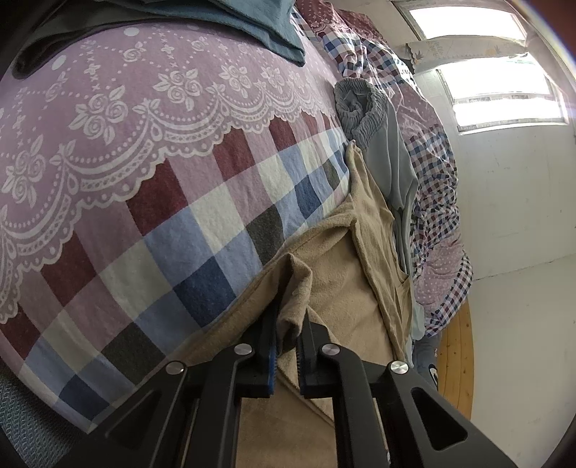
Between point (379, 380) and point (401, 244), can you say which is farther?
point (401, 244)

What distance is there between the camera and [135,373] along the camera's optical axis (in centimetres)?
7.4

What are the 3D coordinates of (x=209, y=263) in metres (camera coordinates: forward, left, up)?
(0.094, 0.033, -0.006)

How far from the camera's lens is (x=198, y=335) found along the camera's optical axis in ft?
0.30

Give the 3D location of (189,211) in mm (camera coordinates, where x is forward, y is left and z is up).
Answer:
(87, 39, 16)

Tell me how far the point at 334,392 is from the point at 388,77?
3.020 ft

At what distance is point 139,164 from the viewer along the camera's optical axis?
0.07 metres

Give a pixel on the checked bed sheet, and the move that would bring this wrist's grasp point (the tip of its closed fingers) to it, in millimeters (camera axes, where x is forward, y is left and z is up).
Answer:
[201, 216], offset (-40, 36, 49)

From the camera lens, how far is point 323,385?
0.07 meters

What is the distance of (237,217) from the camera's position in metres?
0.11

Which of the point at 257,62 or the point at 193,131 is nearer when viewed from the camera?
the point at 193,131

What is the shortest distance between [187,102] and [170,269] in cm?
7.8

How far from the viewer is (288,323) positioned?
0.09 m

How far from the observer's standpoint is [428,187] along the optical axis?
0.78 meters

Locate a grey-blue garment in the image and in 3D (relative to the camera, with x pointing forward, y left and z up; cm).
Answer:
(384, 151), at (39.5, -21.0, 20.6)

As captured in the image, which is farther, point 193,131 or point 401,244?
point 401,244

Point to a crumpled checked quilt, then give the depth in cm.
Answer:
(440,188), 77.7 cm

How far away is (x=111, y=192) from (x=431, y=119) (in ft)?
3.43

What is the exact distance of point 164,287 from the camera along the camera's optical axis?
0.08 m

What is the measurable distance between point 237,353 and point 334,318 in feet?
0.33

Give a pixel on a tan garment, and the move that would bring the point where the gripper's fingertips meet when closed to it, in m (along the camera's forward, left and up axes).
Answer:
[341,273], offset (0.042, -0.046, 0.016)
